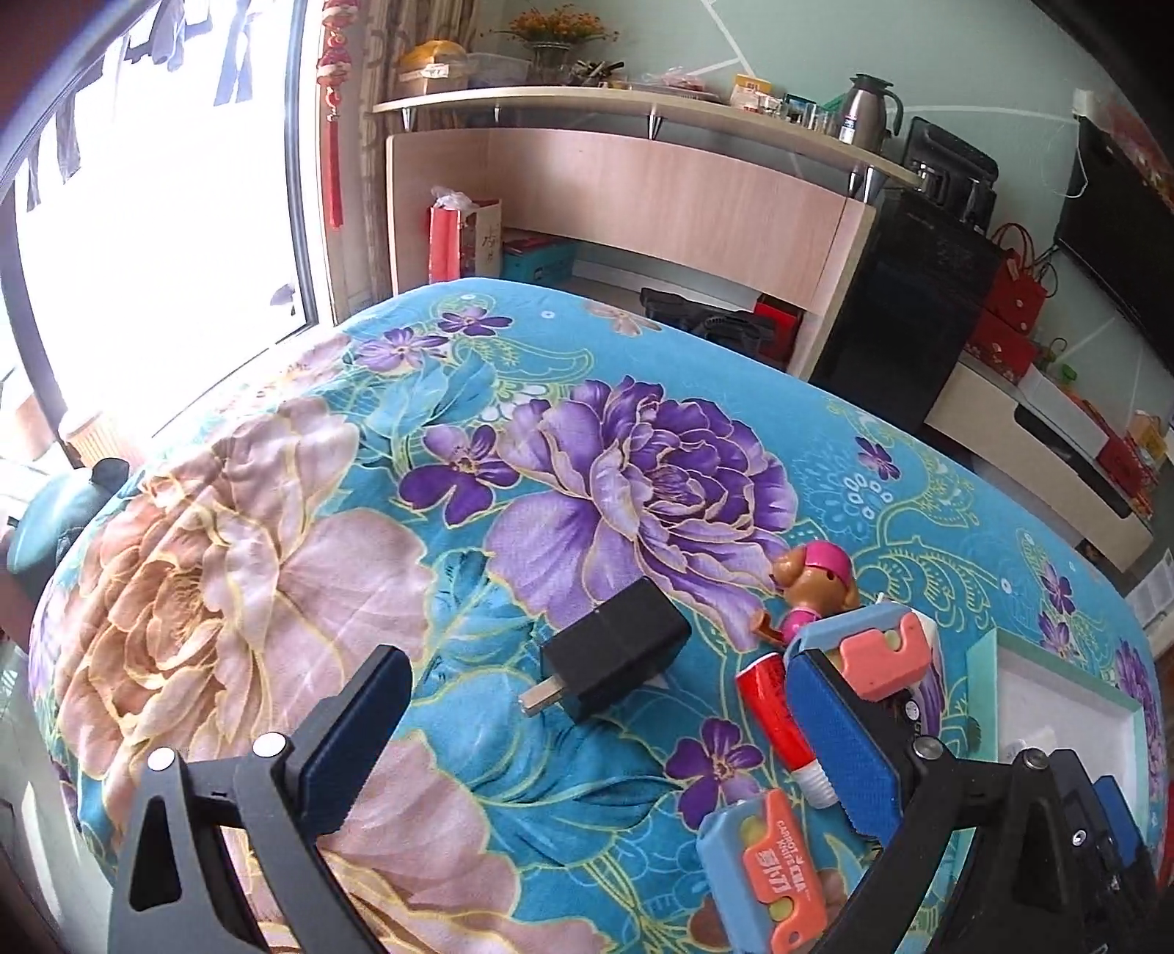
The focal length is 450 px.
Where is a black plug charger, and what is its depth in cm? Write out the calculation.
Position in the image: (613, 657)
Endpoints: (523, 710), (677, 607)
Size in the image = √((677 − 523)² + (710 − 607)²) = 185 px
Actual size ≈ 6.8 cm
Depth = focal length × actual size ÷ size in the image = 450 × 6.8 ÷ 185 = 16.5 cm
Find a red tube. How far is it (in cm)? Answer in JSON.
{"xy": [777, 722], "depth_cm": 16.4}
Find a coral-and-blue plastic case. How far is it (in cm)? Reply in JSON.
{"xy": [869, 649], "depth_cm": 15.9}
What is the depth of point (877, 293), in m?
0.897
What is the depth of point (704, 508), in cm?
26.0
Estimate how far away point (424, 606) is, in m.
0.192
